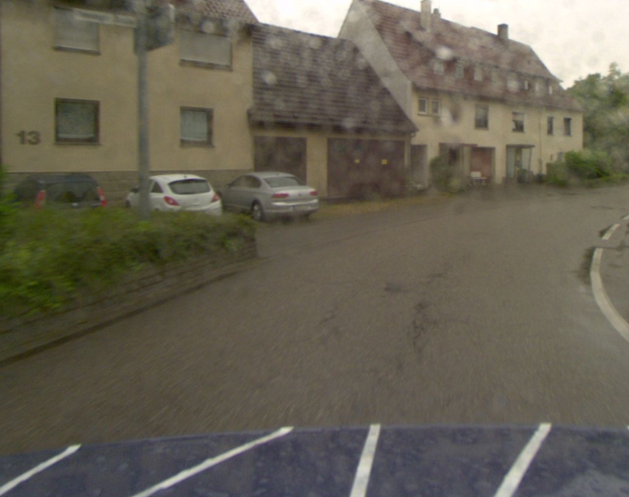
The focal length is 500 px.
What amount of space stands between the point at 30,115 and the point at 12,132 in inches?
26.5

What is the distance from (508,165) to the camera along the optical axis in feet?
94.8

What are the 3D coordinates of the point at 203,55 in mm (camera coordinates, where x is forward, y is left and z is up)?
(17963, 3900, 6991)

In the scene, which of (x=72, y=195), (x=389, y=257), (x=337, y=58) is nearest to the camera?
(x=389, y=257)

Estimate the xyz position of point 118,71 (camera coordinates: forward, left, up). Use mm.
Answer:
(16485, 6219, 5765)

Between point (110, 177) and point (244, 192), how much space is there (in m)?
4.39

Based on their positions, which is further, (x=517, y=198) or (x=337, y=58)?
(x=337, y=58)

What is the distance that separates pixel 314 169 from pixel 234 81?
494 centimetres

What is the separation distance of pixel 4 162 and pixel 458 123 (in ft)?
66.0

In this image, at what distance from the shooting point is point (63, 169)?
638 inches

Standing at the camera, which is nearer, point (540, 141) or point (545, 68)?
point (540, 141)

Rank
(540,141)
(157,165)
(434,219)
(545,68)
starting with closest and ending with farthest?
(434,219) < (157,165) < (540,141) < (545,68)

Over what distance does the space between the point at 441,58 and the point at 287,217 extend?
16113 millimetres

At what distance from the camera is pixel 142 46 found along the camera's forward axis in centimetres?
694

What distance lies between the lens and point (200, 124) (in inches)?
731

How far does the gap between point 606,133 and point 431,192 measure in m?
22.1

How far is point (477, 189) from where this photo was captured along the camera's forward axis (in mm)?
26582

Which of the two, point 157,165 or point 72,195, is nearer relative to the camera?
point 72,195

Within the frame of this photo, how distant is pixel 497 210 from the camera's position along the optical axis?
17148mm

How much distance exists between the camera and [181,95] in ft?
58.1

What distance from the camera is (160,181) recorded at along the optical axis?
48.1ft

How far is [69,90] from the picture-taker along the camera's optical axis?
1589 cm

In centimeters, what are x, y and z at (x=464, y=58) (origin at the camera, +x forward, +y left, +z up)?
(2679, -865, 1078)
